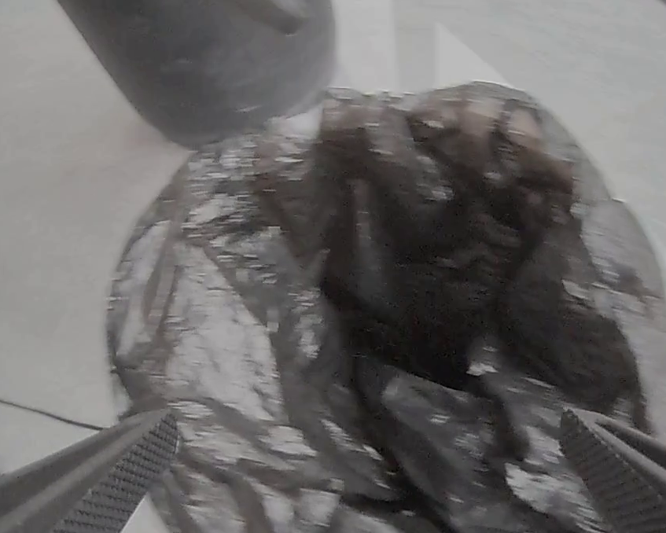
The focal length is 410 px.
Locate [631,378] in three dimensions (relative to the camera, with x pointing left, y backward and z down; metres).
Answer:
(-0.105, -0.122, 0.043)

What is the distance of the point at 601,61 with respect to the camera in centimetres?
48.2

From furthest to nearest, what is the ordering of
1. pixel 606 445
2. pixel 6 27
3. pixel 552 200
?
pixel 6 27 > pixel 552 200 > pixel 606 445

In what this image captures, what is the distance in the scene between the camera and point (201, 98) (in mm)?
423

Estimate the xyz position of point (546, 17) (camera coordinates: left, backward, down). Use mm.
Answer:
(-351, -539, -404)

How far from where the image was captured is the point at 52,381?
1.426 feet

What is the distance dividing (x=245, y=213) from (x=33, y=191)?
593 mm

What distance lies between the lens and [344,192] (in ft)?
0.709

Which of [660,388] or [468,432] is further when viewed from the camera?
[468,432]

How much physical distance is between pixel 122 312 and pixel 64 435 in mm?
365

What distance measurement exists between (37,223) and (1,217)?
0.107 m

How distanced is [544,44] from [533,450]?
0.605 m

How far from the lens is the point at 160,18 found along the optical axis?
0.325 m

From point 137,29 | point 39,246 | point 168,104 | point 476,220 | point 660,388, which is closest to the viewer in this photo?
point 660,388

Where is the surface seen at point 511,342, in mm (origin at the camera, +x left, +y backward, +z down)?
(-79, -173, 35)

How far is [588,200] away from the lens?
0.471ft

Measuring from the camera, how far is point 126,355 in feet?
0.532

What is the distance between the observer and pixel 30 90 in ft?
2.388

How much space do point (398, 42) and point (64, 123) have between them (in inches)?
23.94

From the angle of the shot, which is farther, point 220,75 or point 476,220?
point 220,75

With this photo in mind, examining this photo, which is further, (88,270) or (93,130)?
(93,130)

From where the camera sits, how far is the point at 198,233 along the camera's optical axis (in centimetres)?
19.1

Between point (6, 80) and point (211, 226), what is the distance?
3.411 feet
